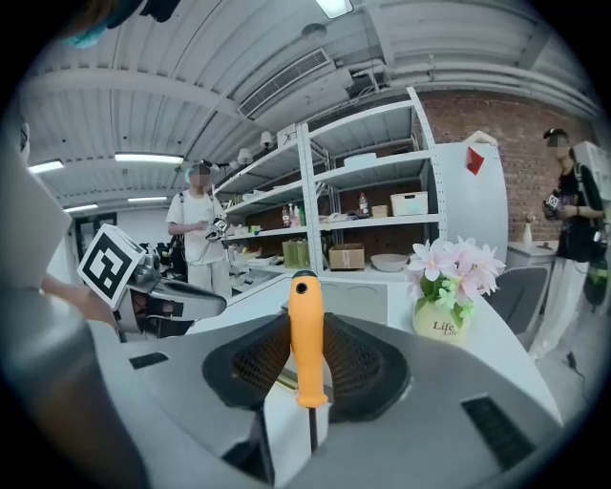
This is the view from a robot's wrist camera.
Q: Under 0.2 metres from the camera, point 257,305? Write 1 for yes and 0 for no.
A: 0
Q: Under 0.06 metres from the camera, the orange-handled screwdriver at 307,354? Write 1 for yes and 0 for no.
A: 0
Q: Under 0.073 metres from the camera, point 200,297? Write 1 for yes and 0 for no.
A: 0
